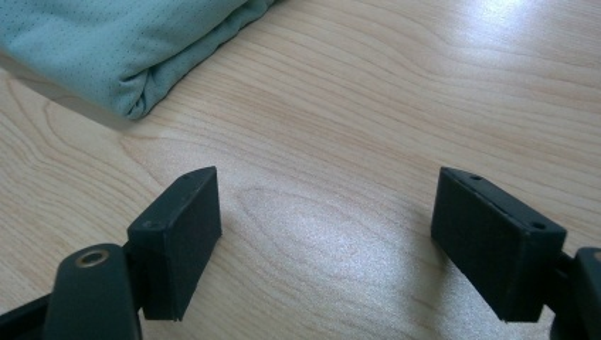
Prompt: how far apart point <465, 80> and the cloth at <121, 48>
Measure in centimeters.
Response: The distance is about 14.7 centimeters.

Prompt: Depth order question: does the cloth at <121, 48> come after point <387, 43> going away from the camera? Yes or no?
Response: No

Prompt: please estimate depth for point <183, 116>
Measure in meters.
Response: I'd say 0.131 meters.

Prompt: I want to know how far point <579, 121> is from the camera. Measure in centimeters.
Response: Around 12.9 centimeters.

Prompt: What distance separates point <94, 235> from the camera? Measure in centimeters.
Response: That's 10.4 centimeters.

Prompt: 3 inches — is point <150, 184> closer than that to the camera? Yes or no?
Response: No

